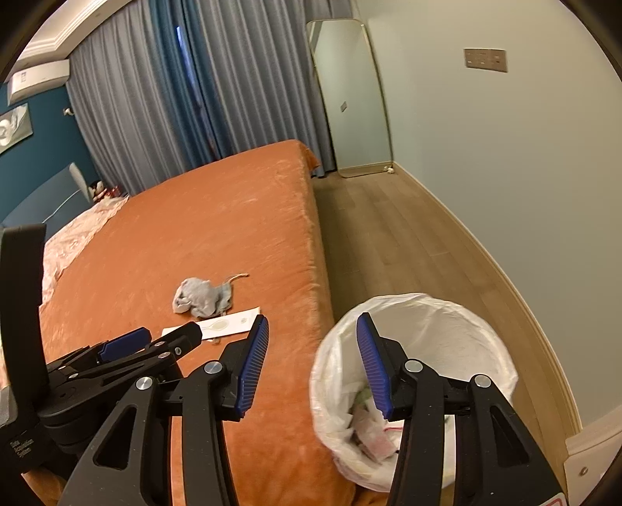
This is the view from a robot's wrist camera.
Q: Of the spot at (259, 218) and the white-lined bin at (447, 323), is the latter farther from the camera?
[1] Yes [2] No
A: 2
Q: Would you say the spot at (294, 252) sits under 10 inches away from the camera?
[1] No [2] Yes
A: 1
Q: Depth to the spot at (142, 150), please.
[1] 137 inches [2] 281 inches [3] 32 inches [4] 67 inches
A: 4
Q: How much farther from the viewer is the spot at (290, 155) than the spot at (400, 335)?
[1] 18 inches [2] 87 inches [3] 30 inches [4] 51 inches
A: 3
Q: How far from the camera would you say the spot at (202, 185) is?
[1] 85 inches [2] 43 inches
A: 2
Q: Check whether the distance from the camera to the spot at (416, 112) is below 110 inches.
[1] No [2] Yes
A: 2
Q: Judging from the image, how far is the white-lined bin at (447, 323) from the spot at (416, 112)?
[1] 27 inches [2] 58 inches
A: 2
